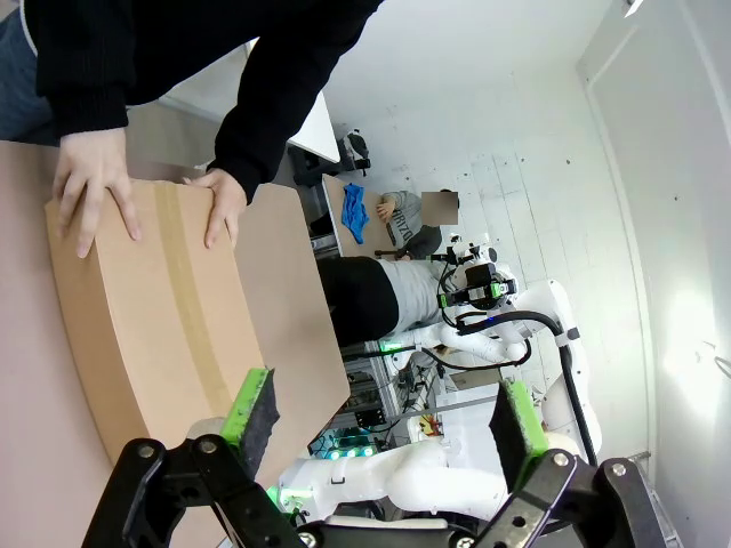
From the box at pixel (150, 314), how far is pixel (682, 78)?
~264 cm
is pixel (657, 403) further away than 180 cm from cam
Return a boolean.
true
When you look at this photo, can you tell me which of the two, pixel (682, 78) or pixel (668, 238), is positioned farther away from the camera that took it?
pixel (668, 238)
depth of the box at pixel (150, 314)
~41 cm
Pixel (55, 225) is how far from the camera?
~37 cm
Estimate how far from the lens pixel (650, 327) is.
~288 cm
